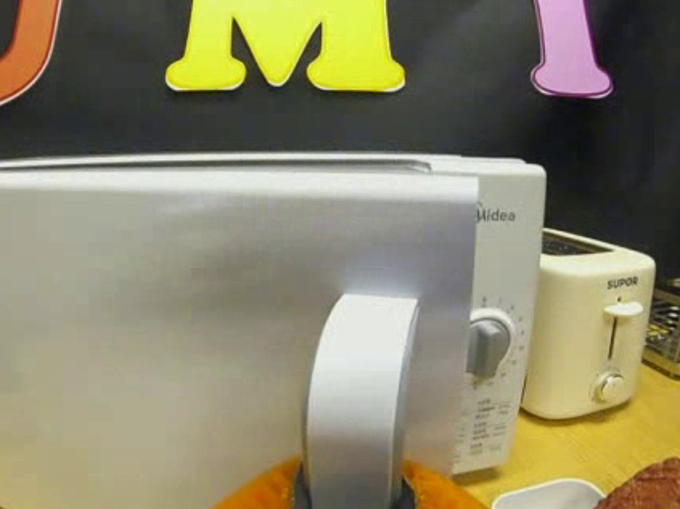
- the point at (118, 73) camera distance (inches): 25
- further back: the point at (605, 466) or the point at (373, 365): point at (605, 466)
- the point at (87, 214) camera range (inches): 5
- farther from camera (the point at (550, 32) vs the point at (372, 305)): point at (550, 32)
- the point at (579, 434) depth value (inches): 15
